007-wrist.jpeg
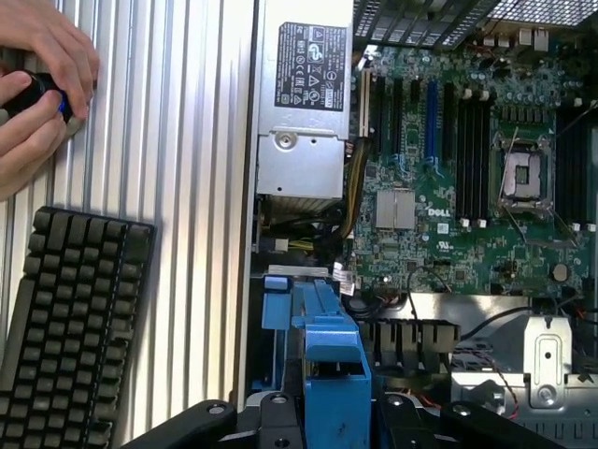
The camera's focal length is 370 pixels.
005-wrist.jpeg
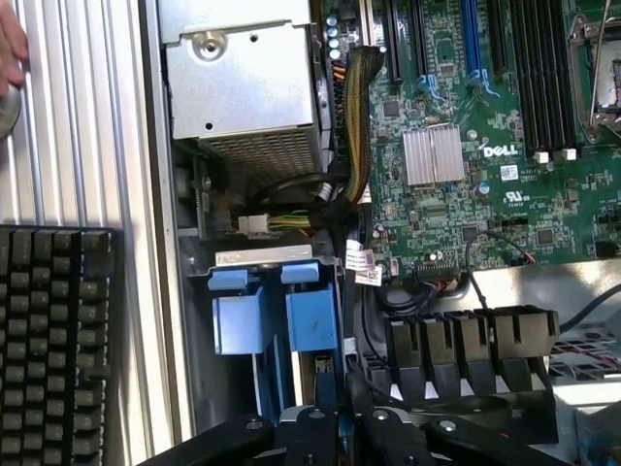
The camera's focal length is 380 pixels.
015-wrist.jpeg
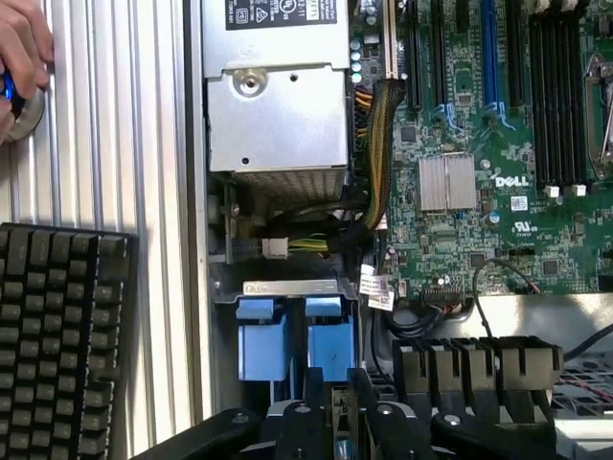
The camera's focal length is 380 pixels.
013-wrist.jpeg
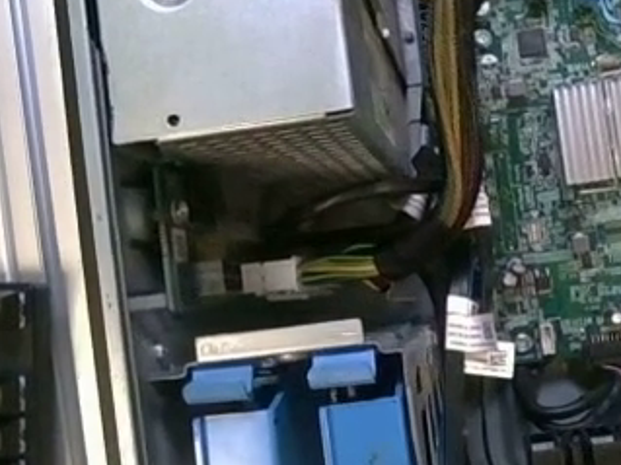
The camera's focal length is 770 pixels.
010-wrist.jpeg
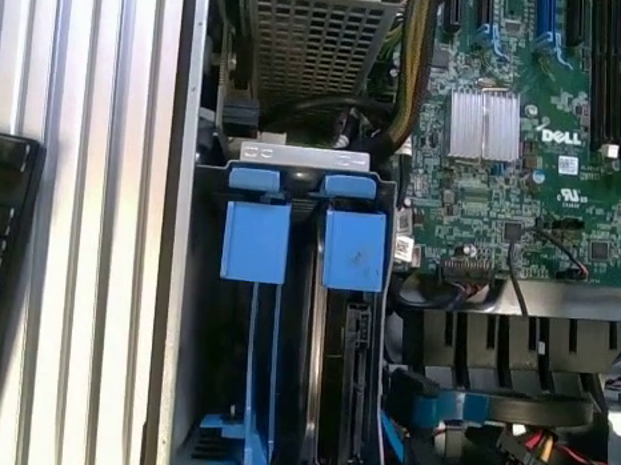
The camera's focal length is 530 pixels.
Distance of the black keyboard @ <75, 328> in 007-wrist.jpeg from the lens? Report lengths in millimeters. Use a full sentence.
The camera sees the black keyboard @ <75, 328> in 007-wrist.jpeg at a depth of 373mm.
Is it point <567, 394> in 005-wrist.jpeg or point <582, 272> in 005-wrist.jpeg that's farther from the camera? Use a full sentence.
When point <567, 394> in 005-wrist.jpeg and point <582, 272> in 005-wrist.jpeg are compared by camera distance, the farther is point <582, 272> in 005-wrist.jpeg.
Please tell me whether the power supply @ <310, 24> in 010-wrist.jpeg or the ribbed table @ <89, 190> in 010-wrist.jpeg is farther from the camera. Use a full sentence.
Of the power supply @ <310, 24> in 010-wrist.jpeg and the ribbed table @ <89, 190> in 010-wrist.jpeg, the one farther from the camera is the ribbed table.
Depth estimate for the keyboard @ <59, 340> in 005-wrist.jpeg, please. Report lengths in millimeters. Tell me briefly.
The keyboard @ <59, 340> in 005-wrist.jpeg sits 303mm from the camera.
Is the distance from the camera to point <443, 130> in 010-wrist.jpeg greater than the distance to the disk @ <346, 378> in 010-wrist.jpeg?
yes
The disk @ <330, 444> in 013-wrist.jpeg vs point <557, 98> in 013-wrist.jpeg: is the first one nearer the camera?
yes
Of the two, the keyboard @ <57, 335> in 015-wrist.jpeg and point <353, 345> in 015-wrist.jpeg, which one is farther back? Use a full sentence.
Ranking the keyboard @ <57, 335> in 015-wrist.jpeg and point <353, 345> in 015-wrist.jpeg by depth, the farther comes out as the keyboard @ <57, 335> in 015-wrist.jpeg.
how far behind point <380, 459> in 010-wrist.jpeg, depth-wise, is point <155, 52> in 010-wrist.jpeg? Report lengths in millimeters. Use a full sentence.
The distance from the camera to point <155, 52> in 010-wrist.jpeg exceeds that to point <380, 459> in 010-wrist.jpeg by 171mm.
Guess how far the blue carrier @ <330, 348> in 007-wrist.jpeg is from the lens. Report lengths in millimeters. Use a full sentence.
Relative to the camera, the blue carrier @ <330, 348> in 007-wrist.jpeg sits at a depth of 107mm.
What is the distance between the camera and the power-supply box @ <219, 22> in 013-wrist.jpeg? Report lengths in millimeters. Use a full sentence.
As far as I can tell, the power-supply box @ <219, 22> in 013-wrist.jpeg is 197mm from the camera.
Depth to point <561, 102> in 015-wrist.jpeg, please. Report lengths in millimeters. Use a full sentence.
Seen from the camera, point <561, 102> in 015-wrist.jpeg lies at a depth of 295mm.
